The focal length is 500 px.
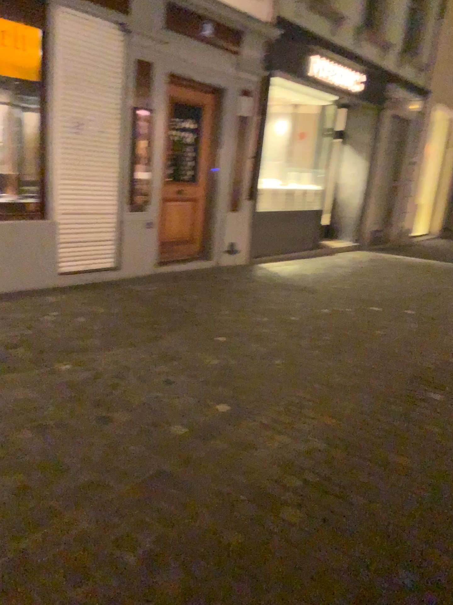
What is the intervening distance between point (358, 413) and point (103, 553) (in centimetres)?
186

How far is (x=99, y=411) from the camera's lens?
2859 mm

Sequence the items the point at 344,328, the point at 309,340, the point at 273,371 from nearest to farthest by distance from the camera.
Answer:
1. the point at 273,371
2. the point at 309,340
3. the point at 344,328

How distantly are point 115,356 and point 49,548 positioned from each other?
6.08 feet

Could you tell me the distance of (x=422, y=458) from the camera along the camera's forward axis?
8.85ft

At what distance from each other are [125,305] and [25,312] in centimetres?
91

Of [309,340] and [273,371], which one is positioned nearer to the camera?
[273,371]

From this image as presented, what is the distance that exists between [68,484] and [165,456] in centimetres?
49

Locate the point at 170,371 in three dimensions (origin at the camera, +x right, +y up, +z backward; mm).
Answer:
(-392, -528, -3529)

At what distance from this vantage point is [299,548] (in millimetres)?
1938

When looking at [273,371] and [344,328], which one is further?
[344,328]

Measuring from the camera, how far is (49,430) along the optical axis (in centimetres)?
261

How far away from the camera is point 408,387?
144 inches

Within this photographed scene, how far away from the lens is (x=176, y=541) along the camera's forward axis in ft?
6.30

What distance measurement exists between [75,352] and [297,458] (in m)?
1.81

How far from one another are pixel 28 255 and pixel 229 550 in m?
3.70

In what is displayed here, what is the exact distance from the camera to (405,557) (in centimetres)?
194

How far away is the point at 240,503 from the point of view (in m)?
2.18

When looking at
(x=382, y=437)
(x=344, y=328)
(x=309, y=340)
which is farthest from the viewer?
(x=344, y=328)

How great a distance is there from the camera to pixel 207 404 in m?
3.12

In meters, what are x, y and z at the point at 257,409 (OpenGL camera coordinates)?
(0.20, -0.70, -3.12)

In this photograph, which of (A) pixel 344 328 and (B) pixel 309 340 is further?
(A) pixel 344 328

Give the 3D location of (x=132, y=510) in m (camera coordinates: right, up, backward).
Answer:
(-0.39, -0.89, -2.08)
